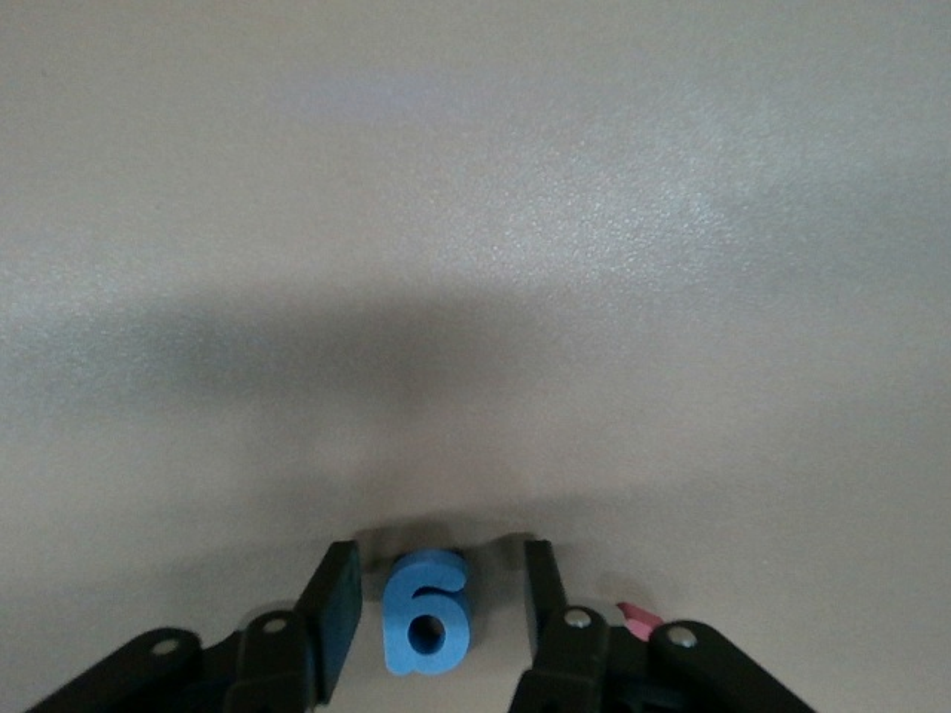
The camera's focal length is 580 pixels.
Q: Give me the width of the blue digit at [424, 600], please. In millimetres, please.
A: My estimate is 23 mm.
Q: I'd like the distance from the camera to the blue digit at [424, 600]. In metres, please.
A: Estimated at 0.153 m.
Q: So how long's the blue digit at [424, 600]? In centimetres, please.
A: 3.4 cm.
